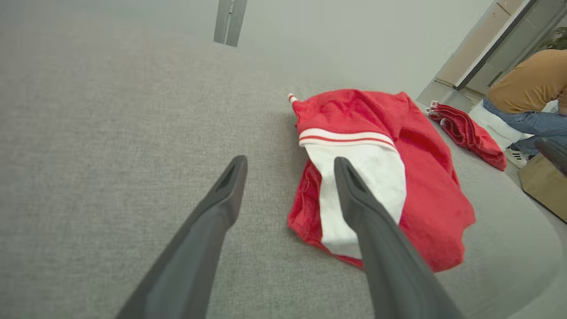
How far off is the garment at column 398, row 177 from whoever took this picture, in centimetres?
16.7 centimetres, roughly.
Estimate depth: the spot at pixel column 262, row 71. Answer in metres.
0.339 metres from the camera.
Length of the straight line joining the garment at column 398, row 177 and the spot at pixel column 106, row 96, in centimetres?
Roughly 26.1 centimetres in a straight line.
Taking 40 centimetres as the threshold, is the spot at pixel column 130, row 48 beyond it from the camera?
No
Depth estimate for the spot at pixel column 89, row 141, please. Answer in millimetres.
Its depth is about 157 millimetres.
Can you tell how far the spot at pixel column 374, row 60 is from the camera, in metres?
0.894 metres.
